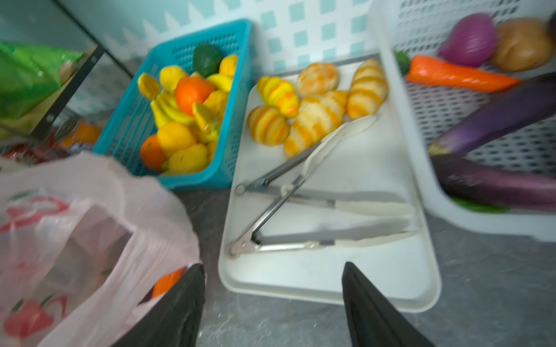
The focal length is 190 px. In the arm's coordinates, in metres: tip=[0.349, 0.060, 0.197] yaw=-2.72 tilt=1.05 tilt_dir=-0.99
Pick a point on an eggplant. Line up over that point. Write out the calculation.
Eggplant: at (468, 136)
Spot straight below the gripper: (311, 288)
Gap right in the picture: about 0.212 m
Gap up in the picture: about 0.145 m
Picture right, in the arm's axes = (cos(yaw), sin(yaw)) = (cos(-2.72), sin(-2.72)) = (-0.912, -0.409)
Picture up, in the arm's axes = (-sin(yaw), cos(yaw)) = (0.409, -0.912)
Move = gap right * picture right + gap up * picture up = 0.212 * (-0.912, -0.409) + 0.145 * (0.409, -0.912) = (-0.134, -0.219) m
Goal = tip + move = (0.349, 0.060) + (-0.134, -0.219) = (0.215, -0.159) m
Length of the move = sqrt((-0.134)^2 + (-0.219)^2) = 0.257 m
Lined up to begin with (within 0.02 m)? 0.257 >= 0.02, so no
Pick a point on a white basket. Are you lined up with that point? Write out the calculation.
White basket: at (427, 121)
Spot straight below the gripper: (311, 288)
Gap right in the picture: about 0.201 m
Gap up in the picture: about 0.204 m
Picture right, in the arm's axes = (cos(yaw), sin(yaw)) = (cos(-2.72), sin(-2.72)) = (-0.912, -0.409)
Picture up, in the arm's axes = (-sin(yaw), cos(yaw)) = (0.409, -0.912)
Move = gap right * picture right + gap up * picture up = 0.201 * (-0.912, -0.409) + 0.204 * (0.409, -0.912) = (-0.100, -0.268) m
Goal = tip + move = (0.349, 0.060) + (-0.100, -0.268) = (0.249, -0.208) m
Length of the move = sqrt((-0.100)^2 + (-0.268)^2) = 0.286 m
Lined up (within 0.02 m)? 0.286 >= 0.02, so no
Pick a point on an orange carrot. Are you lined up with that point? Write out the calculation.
Orange carrot: at (431, 71)
Spot straight below the gripper: (311, 288)
Gap right in the picture: about 0.218 m
Gap up in the picture: about 0.263 m
Picture right, in the arm's axes = (cos(yaw), sin(yaw)) = (cos(-2.72), sin(-2.72)) = (-0.912, -0.409)
Picture up, in the arm's axes = (-sin(yaw), cos(yaw)) = (0.409, -0.912)
Move = gap right * picture right + gap up * picture up = 0.218 * (-0.912, -0.409) + 0.263 * (0.409, -0.912) = (-0.091, -0.329) m
Goal = tip + move = (0.349, 0.060) + (-0.091, -0.329) = (0.258, -0.269) m
Length of the move = sqrt((-0.091)^2 + (-0.329)^2) = 0.341 m
Lined up (within 0.02 m)? 0.341 >= 0.02, so no
